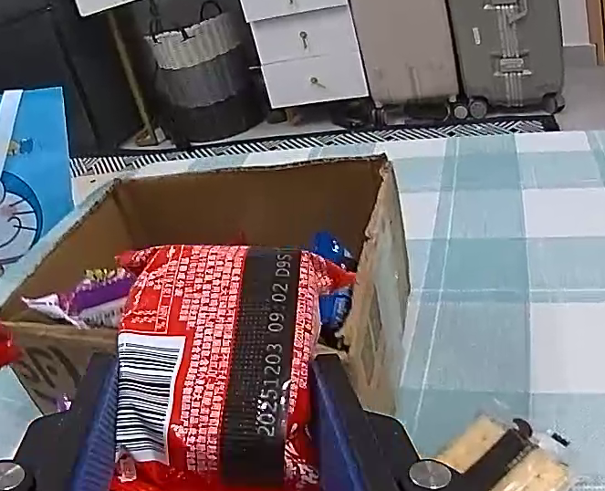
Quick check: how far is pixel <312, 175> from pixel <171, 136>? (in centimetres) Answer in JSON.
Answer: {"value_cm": 206.3}
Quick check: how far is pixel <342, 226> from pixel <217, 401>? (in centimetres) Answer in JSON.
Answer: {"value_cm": 25.2}
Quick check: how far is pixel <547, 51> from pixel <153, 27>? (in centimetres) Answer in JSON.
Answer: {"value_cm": 164.4}
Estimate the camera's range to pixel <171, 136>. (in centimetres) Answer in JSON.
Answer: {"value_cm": 227.1}
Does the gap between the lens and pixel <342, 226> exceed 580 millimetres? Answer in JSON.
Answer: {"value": false}
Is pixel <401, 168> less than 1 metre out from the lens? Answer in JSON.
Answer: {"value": true}
